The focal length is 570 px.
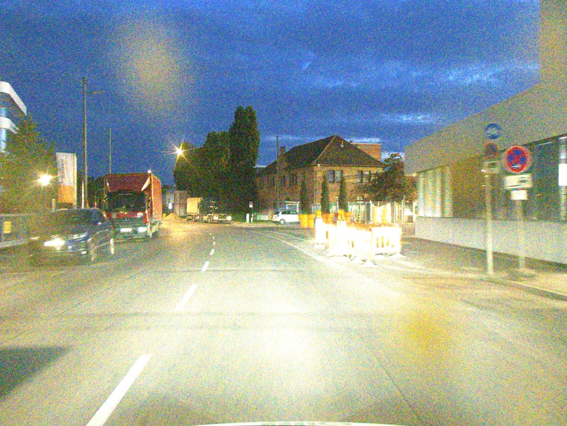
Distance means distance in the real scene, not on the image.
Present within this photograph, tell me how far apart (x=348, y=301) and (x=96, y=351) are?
185 inches

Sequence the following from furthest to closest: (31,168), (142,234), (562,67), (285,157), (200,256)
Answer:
(285,157) > (31,168) > (142,234) > (200,256) > (562,67)

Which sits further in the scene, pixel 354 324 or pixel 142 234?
pixel 142 234

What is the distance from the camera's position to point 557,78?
16306 millimetres

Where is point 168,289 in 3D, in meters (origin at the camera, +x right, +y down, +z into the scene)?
(-2.28, 1.45, 11.37)

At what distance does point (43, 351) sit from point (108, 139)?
63.9m

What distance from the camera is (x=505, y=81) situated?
13.1 meters

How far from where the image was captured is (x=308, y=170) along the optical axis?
71567mm

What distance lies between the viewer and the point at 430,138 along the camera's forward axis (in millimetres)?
28971

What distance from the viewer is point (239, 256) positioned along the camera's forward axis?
19.9 metres

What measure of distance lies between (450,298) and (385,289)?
59.8 inches

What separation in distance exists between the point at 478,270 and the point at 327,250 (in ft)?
29.1

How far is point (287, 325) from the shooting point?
309 inches

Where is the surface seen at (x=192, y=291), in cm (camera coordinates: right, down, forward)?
(-174, 144, 1099)

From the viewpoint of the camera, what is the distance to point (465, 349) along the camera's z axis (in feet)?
21.6

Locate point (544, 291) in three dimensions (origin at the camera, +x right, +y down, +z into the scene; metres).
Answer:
(5.21, 1.49, 11.49)

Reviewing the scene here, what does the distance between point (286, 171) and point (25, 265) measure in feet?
201

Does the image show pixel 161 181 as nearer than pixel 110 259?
No

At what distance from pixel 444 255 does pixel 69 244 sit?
483 inches

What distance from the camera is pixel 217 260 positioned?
18.1 metres

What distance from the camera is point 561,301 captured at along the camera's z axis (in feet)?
33.6

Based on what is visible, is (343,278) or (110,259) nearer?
(343,278)

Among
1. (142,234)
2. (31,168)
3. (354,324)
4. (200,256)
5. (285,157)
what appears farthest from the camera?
(285,157)
